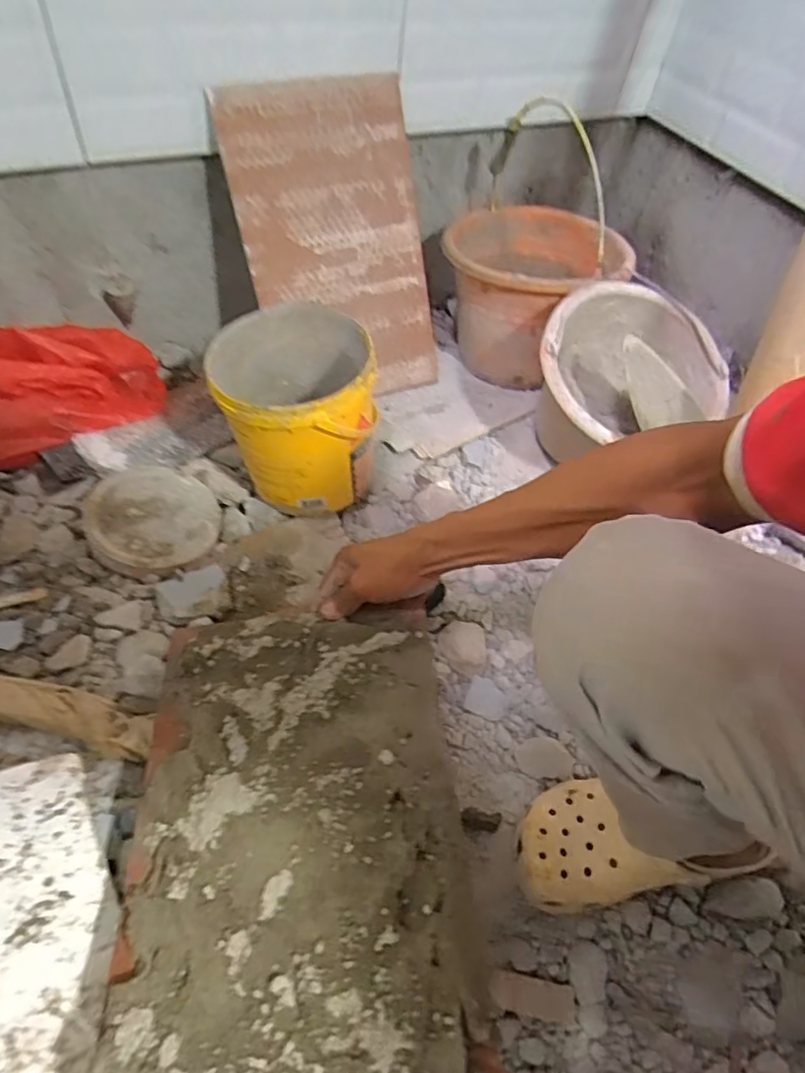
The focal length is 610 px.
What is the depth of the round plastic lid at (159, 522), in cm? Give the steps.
Edges: (81, 521), (221, 521)
Real span ≈ 17.0 cm
Span in the image = 221 - 81 = 140 px
Distance = focal length * real span / span in the image = 610 * 17.0 / 140 = 74.1 cm
